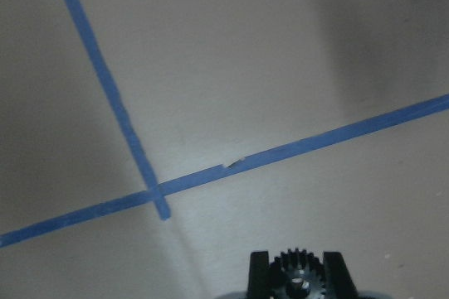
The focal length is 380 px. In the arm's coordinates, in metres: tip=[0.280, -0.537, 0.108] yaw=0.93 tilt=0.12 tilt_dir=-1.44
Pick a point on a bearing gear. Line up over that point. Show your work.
Bearing gear: pixel (295, 272)
Spot straight below the gripper: (296, 278)
Gap right in the picture ≈ 0.000 m
Gap up in the picture ≈ 0.010 m
Picture right, in the arm's axes = (cos(yaw), sin(yaw)) = (cos(0.93), sin(0.93)) = (0.598, 0.802)
Picture up, in the arm's axes = (-sin(yaw), cos(yaw)) = (-0.802, 0.598)
Move = gap right × picture right + gap up × picture up = 0.000 × (0.598, 0.802) + 0.010 × (-0.802, 0.598) = (-0.008, 0.006) m
Goal = tip + move = (0.280, -0.537) + (-0.008, 0.006) = (0.272, -0.531) m
Distance to move = √((-0.008)² + 0.006²) = 0.010 m
Lined up before the move (within 0.02 m)? 0.010 < 0.02, so yes
